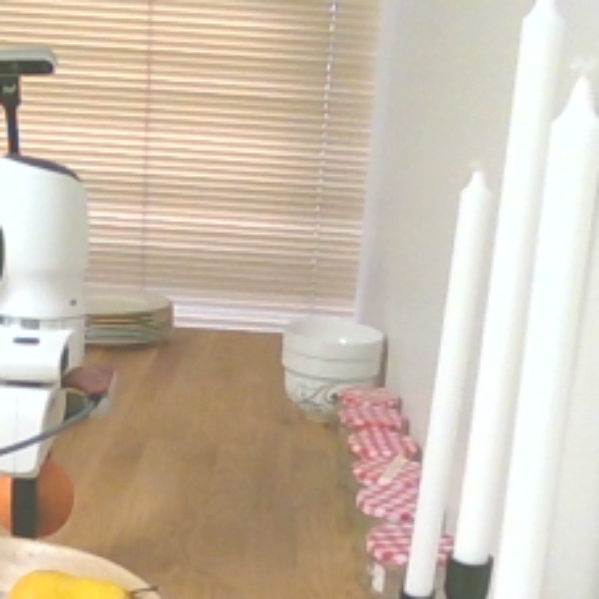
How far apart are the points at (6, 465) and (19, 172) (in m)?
0.240
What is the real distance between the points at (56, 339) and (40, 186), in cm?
12.6
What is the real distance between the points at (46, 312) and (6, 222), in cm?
8.0
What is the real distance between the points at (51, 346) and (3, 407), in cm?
6.6
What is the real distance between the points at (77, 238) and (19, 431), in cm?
17.1
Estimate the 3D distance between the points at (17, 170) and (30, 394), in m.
0.184
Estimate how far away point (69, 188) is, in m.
0.858
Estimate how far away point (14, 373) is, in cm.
84.0
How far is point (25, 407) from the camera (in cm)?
84.1
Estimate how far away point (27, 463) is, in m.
0.849
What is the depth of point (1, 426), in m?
0.842
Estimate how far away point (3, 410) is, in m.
0.841
